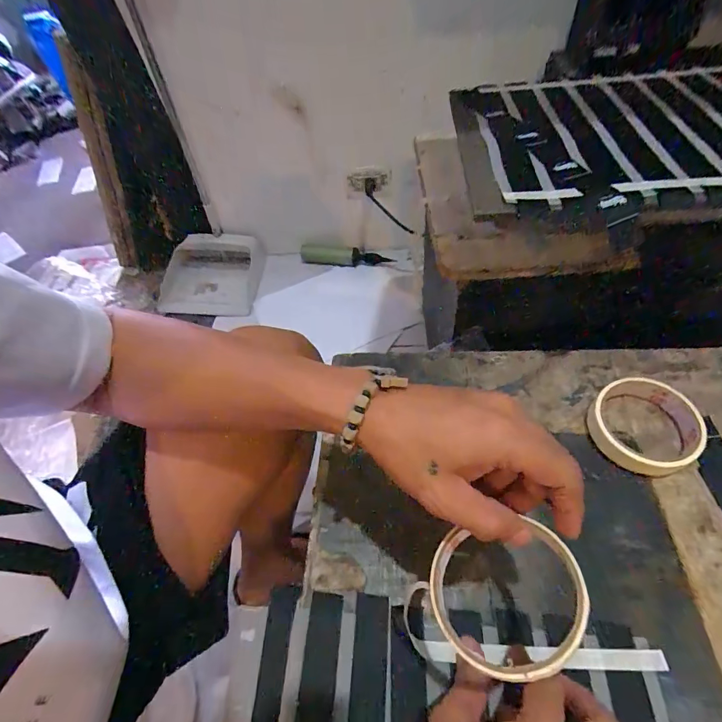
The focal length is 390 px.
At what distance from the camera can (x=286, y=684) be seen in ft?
0.944

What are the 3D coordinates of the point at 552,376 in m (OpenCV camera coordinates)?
(0.202, 0.016, 0.416)

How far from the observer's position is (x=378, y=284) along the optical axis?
1.121 m

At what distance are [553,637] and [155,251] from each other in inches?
55.89

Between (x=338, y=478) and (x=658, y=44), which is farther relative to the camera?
(x=658, y=44)

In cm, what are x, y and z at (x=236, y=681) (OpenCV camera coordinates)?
(-18.8, 48.5, 59.7)

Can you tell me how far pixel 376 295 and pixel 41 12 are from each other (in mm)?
2060

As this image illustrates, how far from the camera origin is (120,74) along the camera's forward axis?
873mm

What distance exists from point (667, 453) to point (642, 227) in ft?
0.794

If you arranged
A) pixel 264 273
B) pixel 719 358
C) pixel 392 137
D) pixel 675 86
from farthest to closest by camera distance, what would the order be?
pixel 264 273 → pixel 392 137 → pixel 675 86 → pixel 719 358

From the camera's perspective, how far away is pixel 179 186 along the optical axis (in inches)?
42.57

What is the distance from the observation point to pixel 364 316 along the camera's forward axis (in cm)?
123.1

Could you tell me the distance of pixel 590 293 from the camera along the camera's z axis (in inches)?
19.58

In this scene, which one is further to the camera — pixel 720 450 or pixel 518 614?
pixel 720 450

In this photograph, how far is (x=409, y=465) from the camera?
23.1 centimetres

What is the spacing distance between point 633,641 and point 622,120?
57.6 cm

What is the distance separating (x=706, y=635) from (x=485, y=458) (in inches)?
9.67

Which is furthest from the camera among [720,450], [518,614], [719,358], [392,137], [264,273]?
[264,273]

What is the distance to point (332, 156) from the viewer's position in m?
0.892

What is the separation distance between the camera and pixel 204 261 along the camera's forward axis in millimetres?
1190

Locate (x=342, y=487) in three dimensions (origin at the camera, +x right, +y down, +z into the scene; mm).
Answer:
(-17, 118, 369)

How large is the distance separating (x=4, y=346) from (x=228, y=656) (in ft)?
1.972
